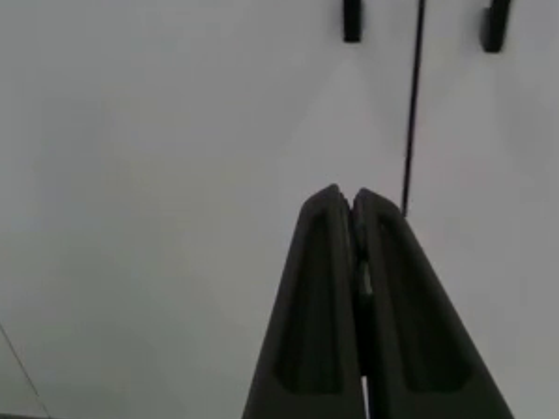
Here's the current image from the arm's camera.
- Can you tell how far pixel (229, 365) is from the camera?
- I'd estimate 59 centimeters.
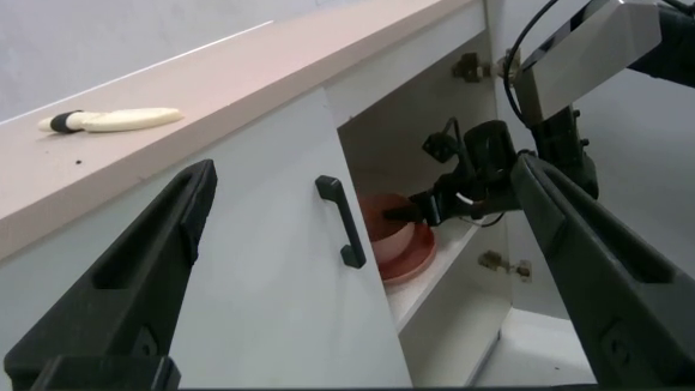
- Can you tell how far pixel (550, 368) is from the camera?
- I'd estimate 84 centimeters.
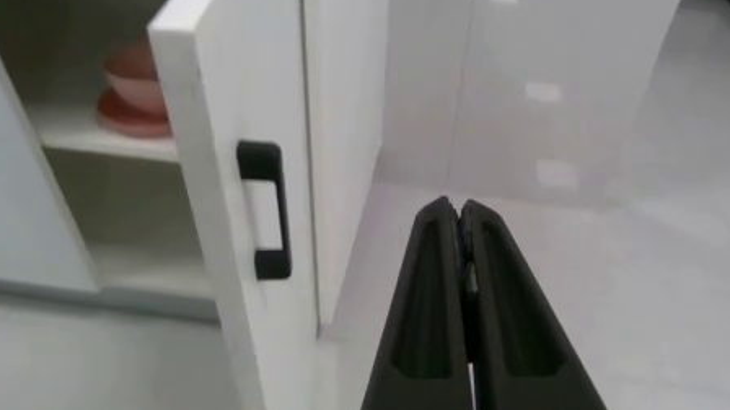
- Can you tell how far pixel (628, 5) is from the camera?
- I'd estimate 105 centimeters.
